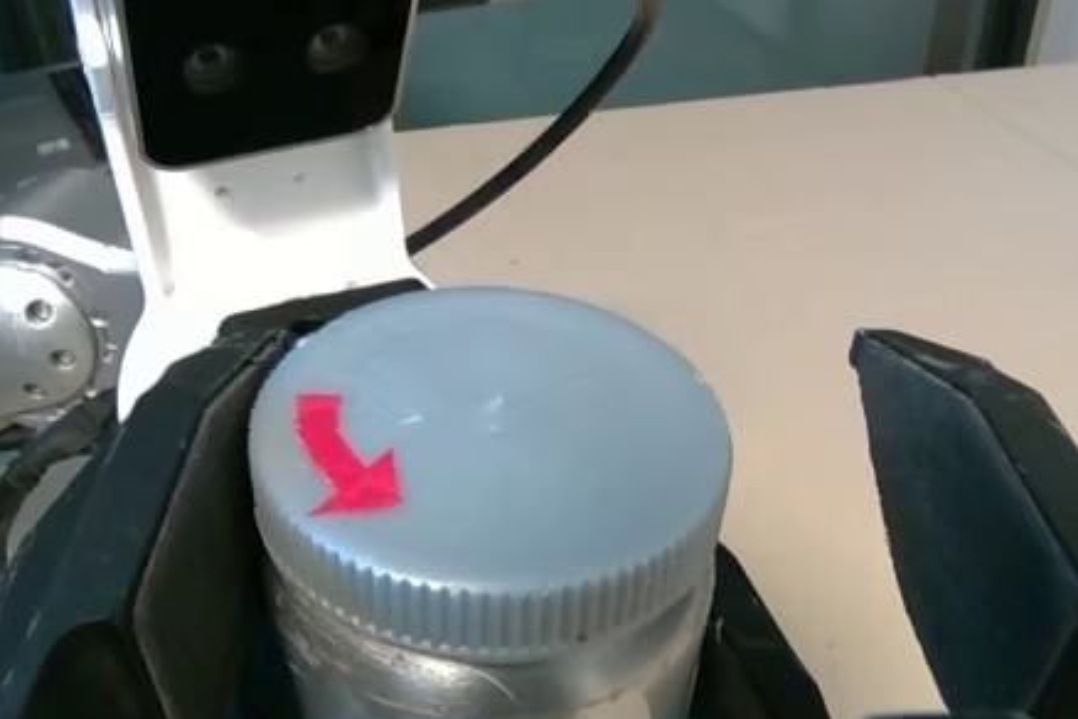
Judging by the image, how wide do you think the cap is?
about 47 mm
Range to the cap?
about 98 mm
